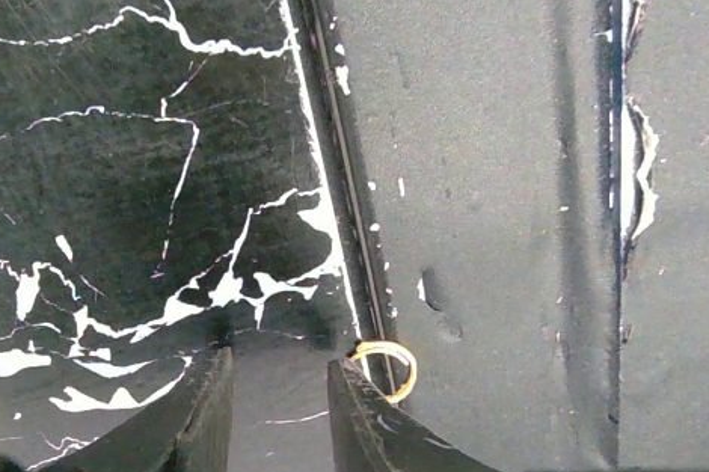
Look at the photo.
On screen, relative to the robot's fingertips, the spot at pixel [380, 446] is lower.
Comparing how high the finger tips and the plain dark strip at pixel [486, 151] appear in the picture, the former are lower.
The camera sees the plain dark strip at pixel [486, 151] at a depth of 136 mm.
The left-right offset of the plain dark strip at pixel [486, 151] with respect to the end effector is 47 mm to the right.
